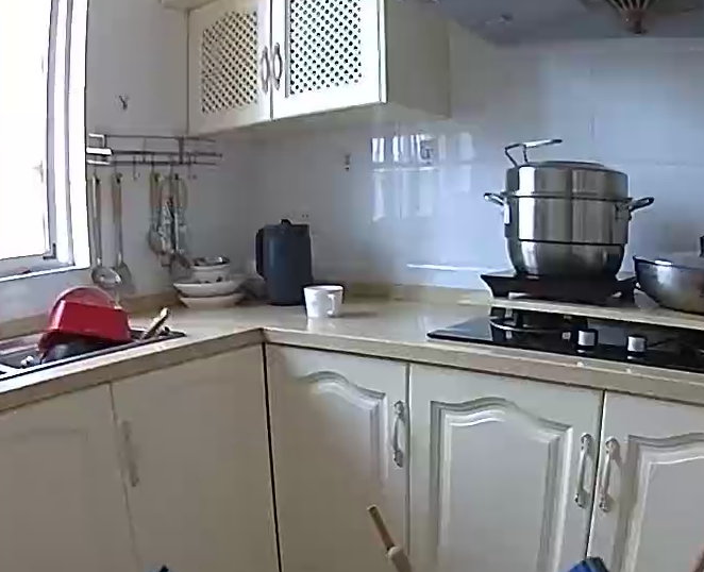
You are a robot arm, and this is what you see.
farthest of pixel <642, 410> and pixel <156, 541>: Pixel <156, 541>.
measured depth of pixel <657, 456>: 1.06 m.
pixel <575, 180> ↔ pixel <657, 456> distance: 0.59 m.
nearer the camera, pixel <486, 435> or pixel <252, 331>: Pixel <486, 435>.
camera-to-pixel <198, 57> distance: 2.10 m.
